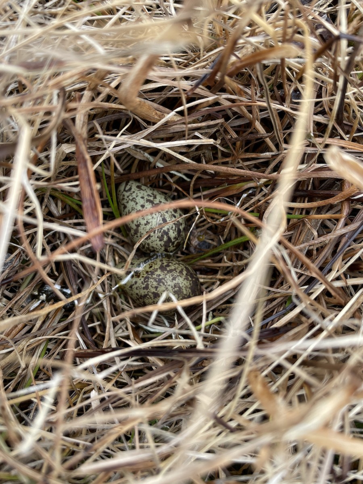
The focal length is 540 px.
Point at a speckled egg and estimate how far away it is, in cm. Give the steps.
Pixel: (159, 280)
Edge pixels: (120, 279), (198, 280)
Size in pixels = √((198 - 120)² + (280 - 279)²) = 78 px
Actual size ≈ 3.2 cm
Depth = focal length · actual size / size in pixels = 540 · 3.2 / 78 = 22.2 cm
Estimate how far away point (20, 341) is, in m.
0.21
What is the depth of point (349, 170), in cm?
15.8
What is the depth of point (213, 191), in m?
0.23
